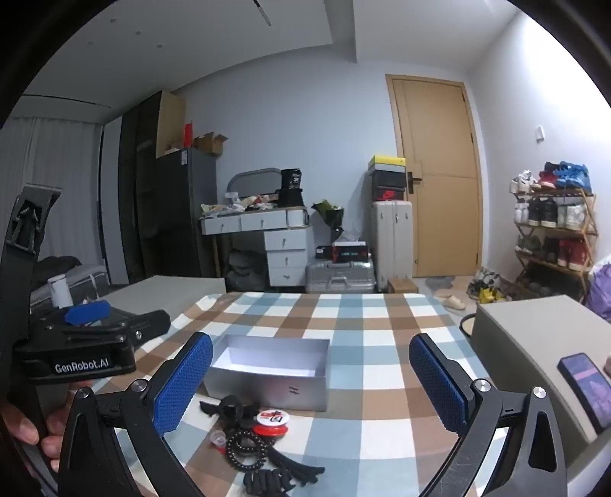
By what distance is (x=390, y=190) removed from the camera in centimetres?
169.6

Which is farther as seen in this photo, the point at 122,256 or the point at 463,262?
the point at 122,256

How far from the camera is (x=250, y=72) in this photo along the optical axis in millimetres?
1914

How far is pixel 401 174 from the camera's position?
164.9 centimetres

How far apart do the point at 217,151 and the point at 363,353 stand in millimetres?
2449

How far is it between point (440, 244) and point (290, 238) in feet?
4.754

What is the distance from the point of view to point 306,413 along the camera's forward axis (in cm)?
27.4

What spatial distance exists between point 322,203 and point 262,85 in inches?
60.82

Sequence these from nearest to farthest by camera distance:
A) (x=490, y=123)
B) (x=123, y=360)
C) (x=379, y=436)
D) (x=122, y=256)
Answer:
1. (x=123, y=360)
2. (x=379, y=436)
3. (x=490, y=123)
4. (x=122, y=256)

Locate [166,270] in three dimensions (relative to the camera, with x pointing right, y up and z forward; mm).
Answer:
(-1514, -49, 2112)

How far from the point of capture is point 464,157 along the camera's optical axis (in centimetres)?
181.3

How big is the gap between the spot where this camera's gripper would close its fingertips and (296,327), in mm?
417

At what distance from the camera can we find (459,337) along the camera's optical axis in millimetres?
403

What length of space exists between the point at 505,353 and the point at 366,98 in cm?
238.0

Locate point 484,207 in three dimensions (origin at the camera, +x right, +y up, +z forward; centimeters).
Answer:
(175.0, 59.2, 187.6)

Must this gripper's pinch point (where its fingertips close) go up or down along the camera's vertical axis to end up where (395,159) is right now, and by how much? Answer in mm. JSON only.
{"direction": "up", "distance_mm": 862}

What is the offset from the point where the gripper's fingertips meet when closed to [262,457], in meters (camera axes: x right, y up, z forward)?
(-0.054, -0.166, 0.055)

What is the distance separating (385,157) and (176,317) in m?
1.719

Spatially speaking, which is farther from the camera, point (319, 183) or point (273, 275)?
point (319, 183)

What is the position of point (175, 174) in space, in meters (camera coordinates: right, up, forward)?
(-1.288, 0.859, 1.822)

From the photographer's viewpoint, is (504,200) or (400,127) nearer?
(504,200)

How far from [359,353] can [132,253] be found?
2.891 metres

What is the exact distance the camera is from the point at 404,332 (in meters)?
0.461

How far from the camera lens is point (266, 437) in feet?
0.709

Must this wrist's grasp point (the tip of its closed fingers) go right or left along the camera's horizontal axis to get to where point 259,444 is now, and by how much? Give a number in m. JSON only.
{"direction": "left", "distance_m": 0.057}

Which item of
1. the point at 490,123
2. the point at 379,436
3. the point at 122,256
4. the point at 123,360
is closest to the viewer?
the point at 123,360

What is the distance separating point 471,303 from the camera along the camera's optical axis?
1440 millimetres
